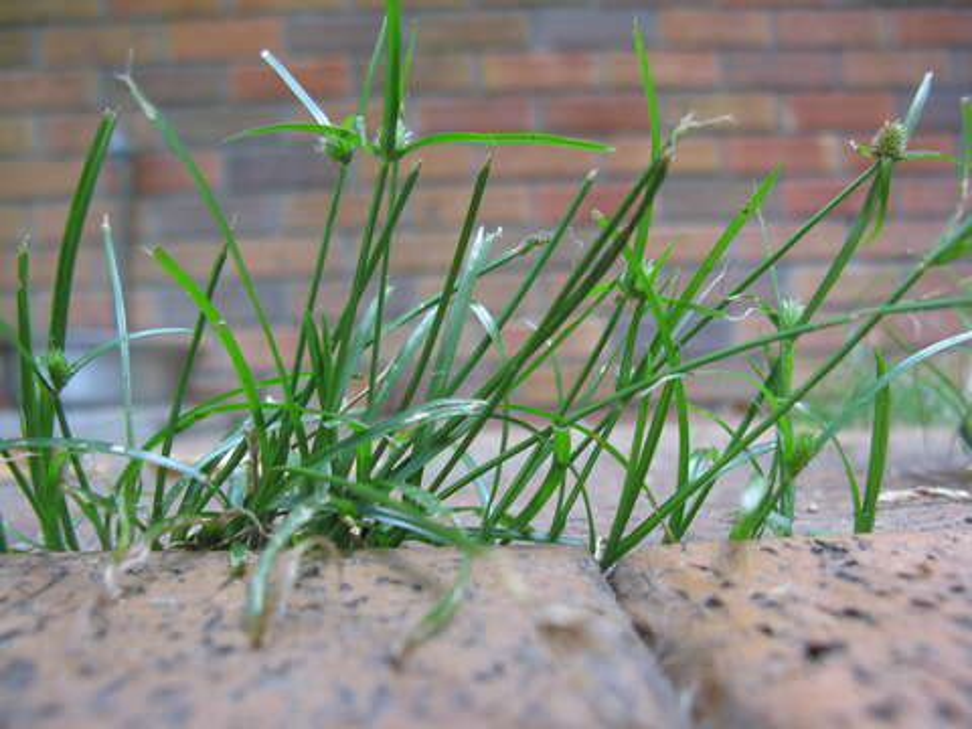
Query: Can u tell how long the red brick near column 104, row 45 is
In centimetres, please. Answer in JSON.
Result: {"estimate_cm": 22}
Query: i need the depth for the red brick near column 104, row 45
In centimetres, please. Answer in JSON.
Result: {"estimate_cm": 236}
